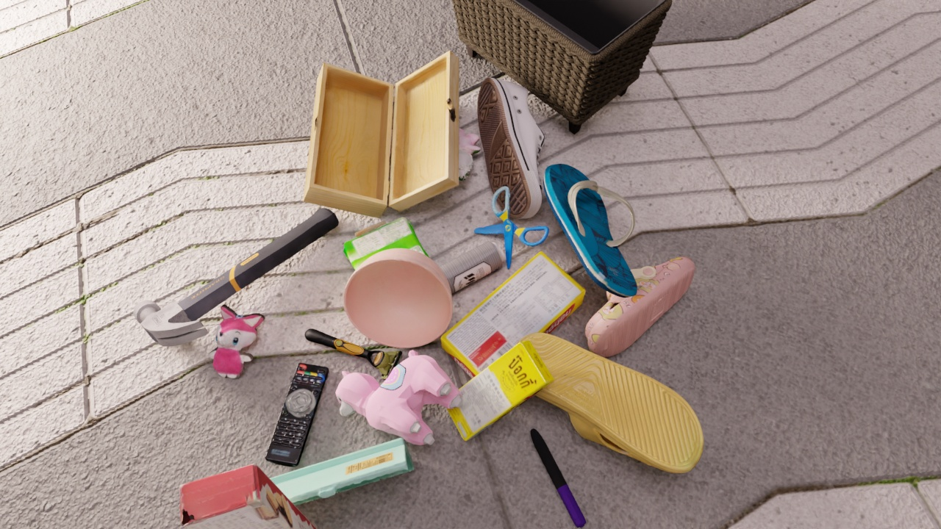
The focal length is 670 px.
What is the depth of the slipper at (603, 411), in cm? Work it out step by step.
Edges: (523, 340), (697, 417)
True size parallel to the image plane ≈ 24.5 cm
Apparent size = √((697 − 523)² + (417 − 340)²) = 190 px
Distance from the camera = focal length × true size / apparent size = 670 × 24.5 / 190 = 86.4 cm
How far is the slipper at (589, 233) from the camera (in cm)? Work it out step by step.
Edges: (560, 163), (634, 295)
True size parallel to the image plane ≈ 21.3 cm
Apparent size = √((634 − 560)² + (295 − 163)²) = 151 px
Distance from the camera = focal length × true size / apparent size = 670 × 21.3 / 151 = 94.5 cm
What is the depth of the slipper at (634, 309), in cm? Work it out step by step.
Edges: (589, 349), (687, 257)
True size parallel to the image plane ≈ 18.7 cm
Apparent size = √((687 − 589)² + (349 − 257)²) = 134 px
Distance from the camera = focal length × true size / apparent size = 670 × 18.7 / 134 = 93.5 cm
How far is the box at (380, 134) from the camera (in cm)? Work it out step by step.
Edges: (305, 201), (456, 56)
True size parallel to the image plane ≈ 33.1 cm
Apparent size = √((456 − 305)² + (201 − 56)²) = 209 px
Distance from the camera = focal length × true size / apparent size = 670 × 33.1 / 209 = 106.1 cm
